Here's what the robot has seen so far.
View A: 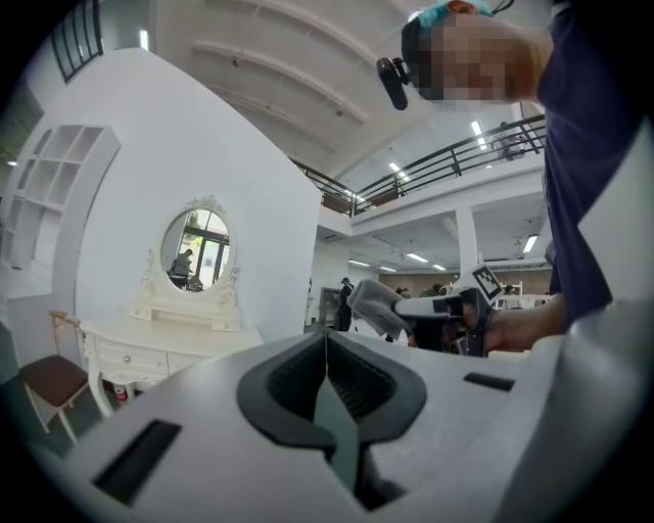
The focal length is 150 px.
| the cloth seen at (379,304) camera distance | 0.21 m |
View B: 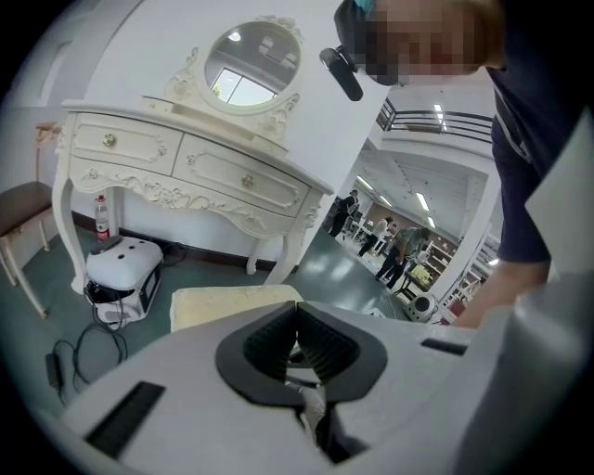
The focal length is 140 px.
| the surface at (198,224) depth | 0.74 m |
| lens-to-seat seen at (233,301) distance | 0.28 m |
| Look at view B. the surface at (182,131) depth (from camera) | 0.24 m |
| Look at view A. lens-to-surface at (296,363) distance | 0.08 m |
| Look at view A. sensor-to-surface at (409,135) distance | 3.20 m |
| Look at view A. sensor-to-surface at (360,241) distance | 4.56 m |
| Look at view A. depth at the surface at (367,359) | 0.07 m |
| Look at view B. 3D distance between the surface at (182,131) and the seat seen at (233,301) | 0.43 m |
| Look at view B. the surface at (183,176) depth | 0.29 m |
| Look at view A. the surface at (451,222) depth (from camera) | 2.54 m |
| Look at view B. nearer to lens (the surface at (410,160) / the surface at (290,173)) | the surface at (290,173) |
